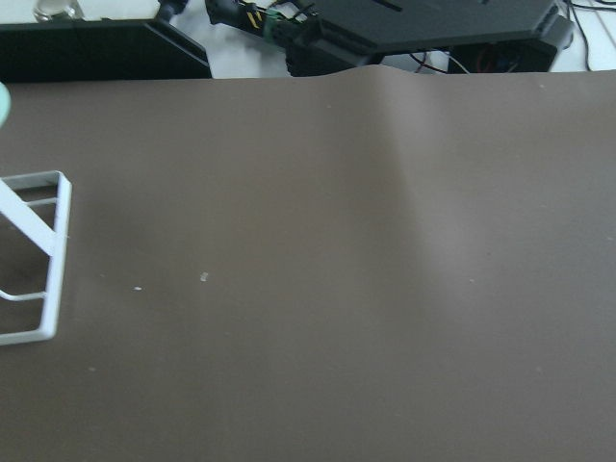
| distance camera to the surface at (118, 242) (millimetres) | 356 |
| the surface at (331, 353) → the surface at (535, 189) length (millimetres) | 203 |
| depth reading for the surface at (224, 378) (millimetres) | 297 |
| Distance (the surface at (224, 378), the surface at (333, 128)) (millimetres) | 227 |
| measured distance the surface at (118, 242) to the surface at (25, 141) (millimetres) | 162 |
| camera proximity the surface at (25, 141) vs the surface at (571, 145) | surface at (571, 145) |
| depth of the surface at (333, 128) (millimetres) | 395 |
